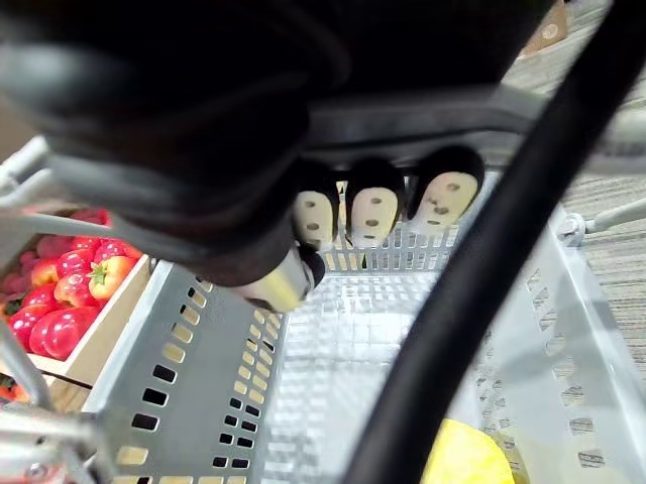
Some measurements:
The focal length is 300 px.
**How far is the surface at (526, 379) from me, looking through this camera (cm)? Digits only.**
20.7

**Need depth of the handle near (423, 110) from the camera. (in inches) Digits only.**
2.6

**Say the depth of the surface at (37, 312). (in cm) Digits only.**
51.0

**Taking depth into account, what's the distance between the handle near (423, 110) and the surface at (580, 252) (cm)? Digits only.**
16.9

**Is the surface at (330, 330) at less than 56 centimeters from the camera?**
Yes.

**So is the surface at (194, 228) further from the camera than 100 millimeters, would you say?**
No.

